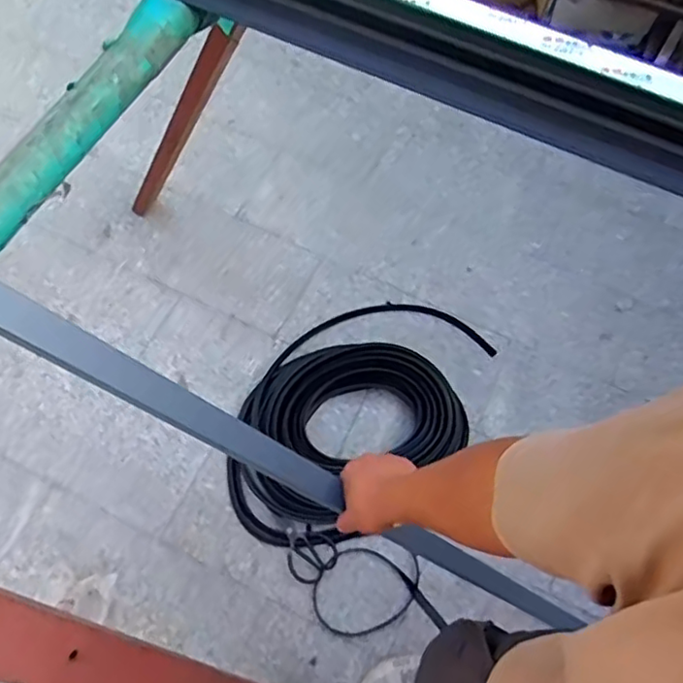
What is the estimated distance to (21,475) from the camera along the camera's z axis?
154.3 cm

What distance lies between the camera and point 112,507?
60.11 inches

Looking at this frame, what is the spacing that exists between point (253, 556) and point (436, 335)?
78.0 cm

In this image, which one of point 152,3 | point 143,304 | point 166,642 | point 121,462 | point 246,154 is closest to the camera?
point 152,3

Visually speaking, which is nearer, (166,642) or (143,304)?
(166,642)

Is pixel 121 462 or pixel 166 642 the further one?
pixel 121 462

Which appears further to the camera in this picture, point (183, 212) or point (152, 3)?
point (183, 212)

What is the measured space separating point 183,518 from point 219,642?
0.967ft

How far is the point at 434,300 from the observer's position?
6.099 ft

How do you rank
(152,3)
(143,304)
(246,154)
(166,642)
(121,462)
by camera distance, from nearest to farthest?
(152,3), (166,642), (121,462), (143,304), (246,154)

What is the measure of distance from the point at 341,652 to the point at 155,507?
0.558 m

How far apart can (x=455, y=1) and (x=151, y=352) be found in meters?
1.254

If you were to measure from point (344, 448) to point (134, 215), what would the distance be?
0.979 metres

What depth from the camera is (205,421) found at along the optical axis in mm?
662

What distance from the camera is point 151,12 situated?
2.236 ft

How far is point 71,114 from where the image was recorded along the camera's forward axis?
61.3cm

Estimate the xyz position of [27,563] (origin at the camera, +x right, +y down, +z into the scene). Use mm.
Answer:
(-722, 510, 1441)

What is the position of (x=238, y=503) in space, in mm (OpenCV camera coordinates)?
(-252, 393, 1526)

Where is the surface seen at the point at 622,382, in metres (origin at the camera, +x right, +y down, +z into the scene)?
(0.811, 0.119, 1.809)

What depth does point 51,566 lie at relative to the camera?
1427 mm

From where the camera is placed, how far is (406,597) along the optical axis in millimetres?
1465

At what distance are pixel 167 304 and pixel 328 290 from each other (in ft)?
1.523

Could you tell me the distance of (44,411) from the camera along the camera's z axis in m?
1.637
